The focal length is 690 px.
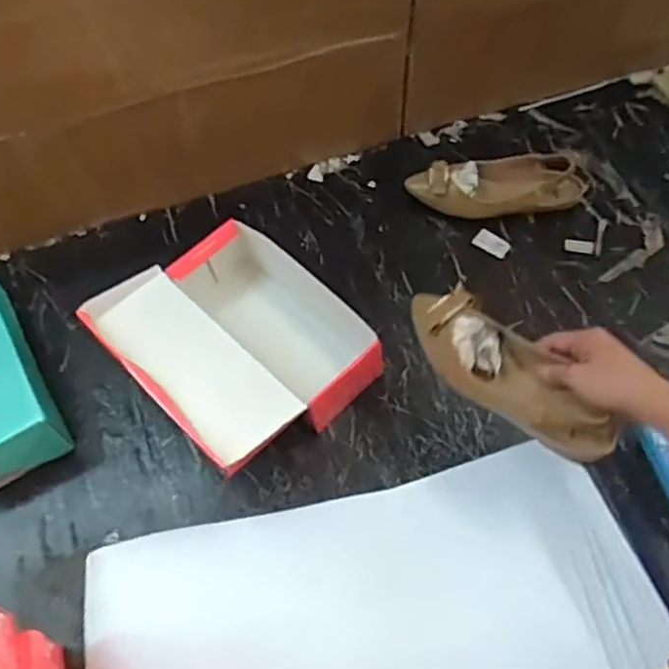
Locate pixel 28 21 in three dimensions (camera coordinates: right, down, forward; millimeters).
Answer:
(-345, -353, 795)

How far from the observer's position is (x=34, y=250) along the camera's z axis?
1084mm

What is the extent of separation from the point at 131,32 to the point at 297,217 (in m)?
0.357

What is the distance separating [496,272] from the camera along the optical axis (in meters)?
1.021

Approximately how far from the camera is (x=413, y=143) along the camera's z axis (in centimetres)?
115.1

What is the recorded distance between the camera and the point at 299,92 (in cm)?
109.7

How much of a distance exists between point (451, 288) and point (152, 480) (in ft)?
1.639

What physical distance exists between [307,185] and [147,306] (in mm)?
375

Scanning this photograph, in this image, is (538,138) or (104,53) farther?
(538,138)

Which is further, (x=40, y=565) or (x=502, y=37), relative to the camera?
(x=502, y=37)

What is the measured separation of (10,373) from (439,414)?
545mm

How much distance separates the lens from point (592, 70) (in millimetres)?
1214

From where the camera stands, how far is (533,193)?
1041mm

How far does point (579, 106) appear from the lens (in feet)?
3.886

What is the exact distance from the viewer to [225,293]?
978mm

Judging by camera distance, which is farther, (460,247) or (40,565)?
(460,247)

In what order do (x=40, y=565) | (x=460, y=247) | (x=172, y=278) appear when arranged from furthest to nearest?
(x=460, y=247) > (x=172, y=278) > (x=40, y=565)

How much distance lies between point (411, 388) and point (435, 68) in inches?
21.10

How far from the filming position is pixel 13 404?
849 millimetres

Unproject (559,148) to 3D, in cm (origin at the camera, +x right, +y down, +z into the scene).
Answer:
(38.0, -31.3, 116.7)

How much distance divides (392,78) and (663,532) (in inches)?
30.67

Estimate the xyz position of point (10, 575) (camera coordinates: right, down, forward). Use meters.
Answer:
(-0.395, 0.294, 0.845)

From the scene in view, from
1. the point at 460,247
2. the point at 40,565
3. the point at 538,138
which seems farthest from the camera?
the point at 538,138
